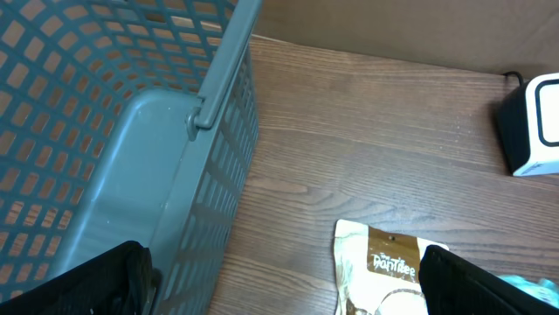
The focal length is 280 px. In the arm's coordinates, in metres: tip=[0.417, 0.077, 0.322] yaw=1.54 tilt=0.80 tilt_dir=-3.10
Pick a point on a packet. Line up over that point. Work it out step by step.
Packet: pixel (377, 255)
Where the gripper would land: (296, 259)
Gap right in the picture ≈ 0.106 m
Gap up in the picture ≈ 0.006 m
Picture right, in the arm's axes = (cos(yaw), sin(yaw)) = (cos(1.54), sin(1.54)) = (0.031, 1.000)
Picture up, in the arm's axes = (-sin(yaw), cos(yaw)) = (-1.000, 0.031)
Move = gap right × picture right + gap up × picture up = 0.106 × (0.031, 1.000) + 0.006 × (-1.000, 0.031) = (-0.003, 0.106) m
Goal = tip + move = (0.417, 0.077) + (-0.003, 0.106) = (0.414, 0.183) m
Length of the move = √((-0.003)² + 0.106²) = 0.106 m
Lined up to begin with (within 0.02 m)? 0.106 ≥ 0.02, so no
